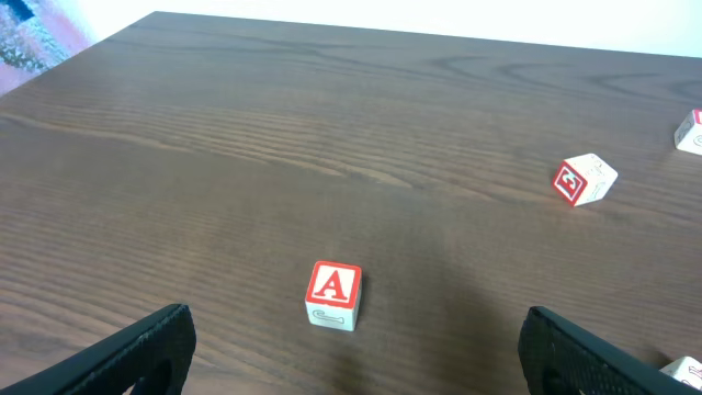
Operator: Tell me how far the end effector's fingertips are from the block near (332, 301). In metres, please. Digits only.
Robot: 0.121
